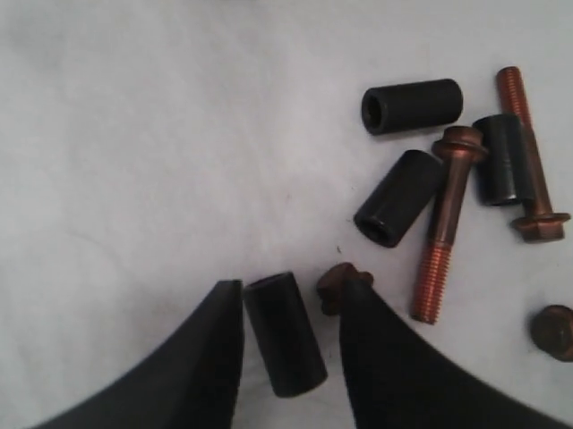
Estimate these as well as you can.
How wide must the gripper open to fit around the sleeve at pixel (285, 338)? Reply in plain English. Somewhere near 0.017 m.
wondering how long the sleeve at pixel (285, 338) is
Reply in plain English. Looks like 0.035 m.
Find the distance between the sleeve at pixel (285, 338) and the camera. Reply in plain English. It's roughly 0.131 m from the lens.
